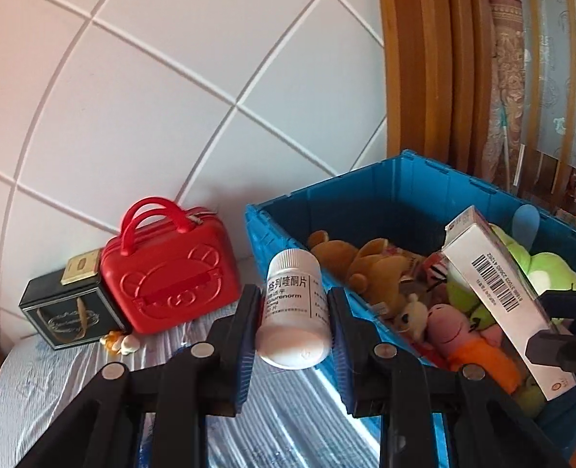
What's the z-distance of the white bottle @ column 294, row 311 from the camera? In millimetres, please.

Close to 101mm.

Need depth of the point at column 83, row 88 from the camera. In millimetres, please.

About 479mm from the camera.

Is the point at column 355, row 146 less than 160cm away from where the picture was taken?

yes

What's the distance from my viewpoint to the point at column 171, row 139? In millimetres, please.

It's 633mm away.

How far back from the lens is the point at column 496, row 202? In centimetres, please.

45.5cm.

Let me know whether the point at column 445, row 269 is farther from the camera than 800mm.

no

